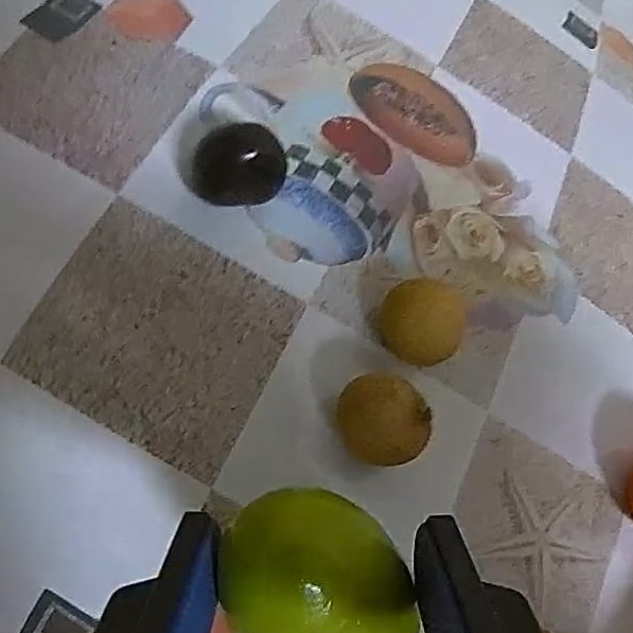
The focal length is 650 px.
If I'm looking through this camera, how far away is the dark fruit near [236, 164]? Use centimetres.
17.5 centimetres from the camera.

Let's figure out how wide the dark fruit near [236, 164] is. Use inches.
Probably around 1.0 inches.

